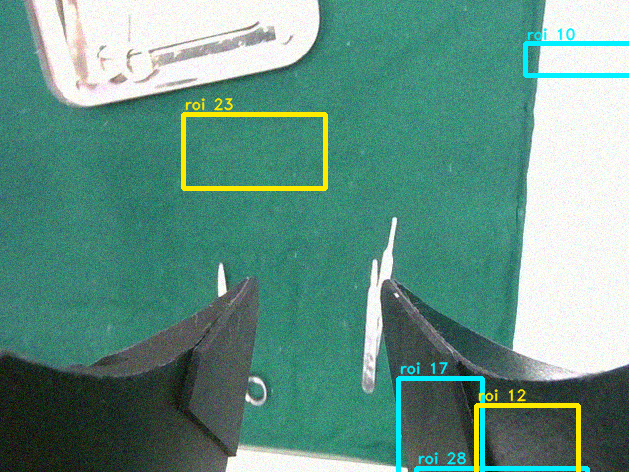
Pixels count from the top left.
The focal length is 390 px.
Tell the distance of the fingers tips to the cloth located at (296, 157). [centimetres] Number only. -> 20.0
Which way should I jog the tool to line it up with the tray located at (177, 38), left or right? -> left
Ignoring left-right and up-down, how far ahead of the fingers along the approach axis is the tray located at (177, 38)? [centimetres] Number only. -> 25.6
